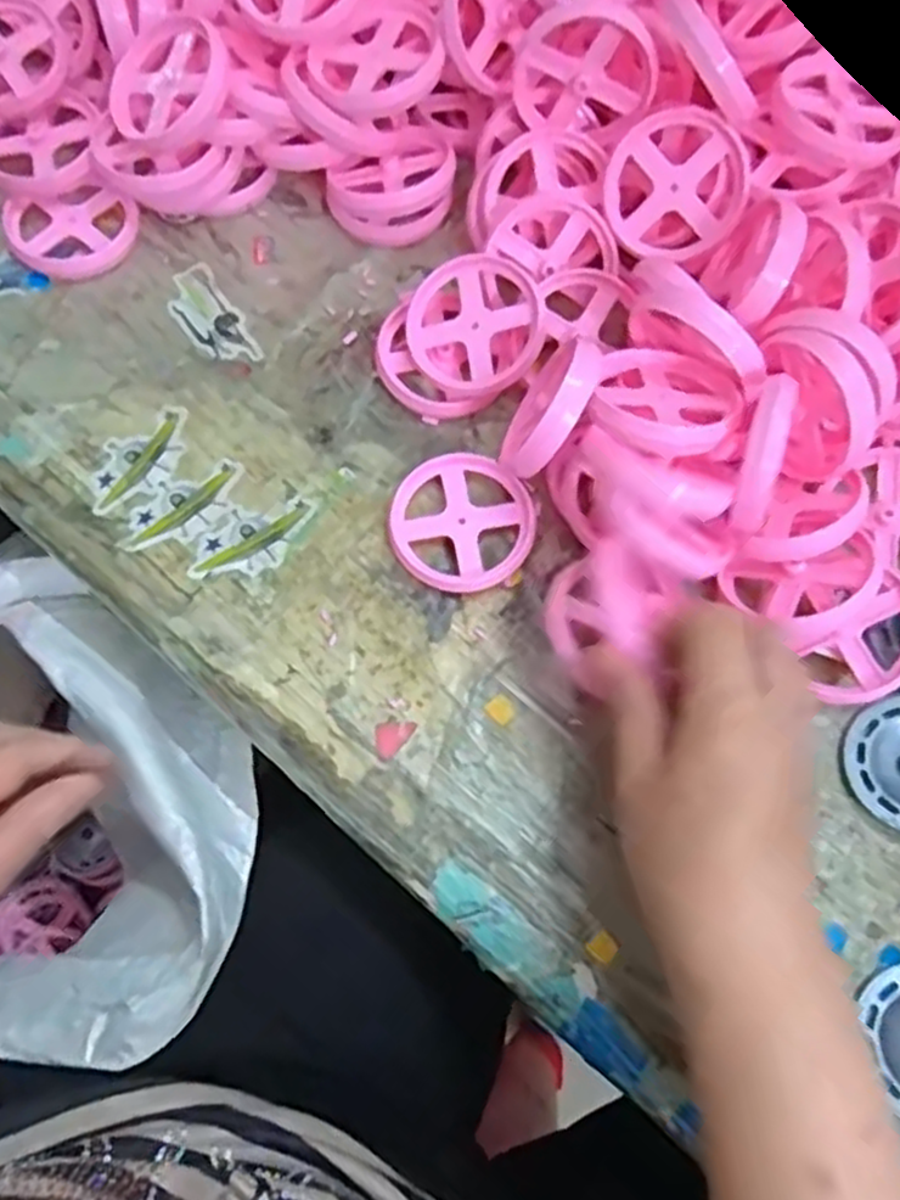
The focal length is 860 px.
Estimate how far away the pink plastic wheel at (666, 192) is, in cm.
39.5
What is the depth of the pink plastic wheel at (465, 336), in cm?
39.8
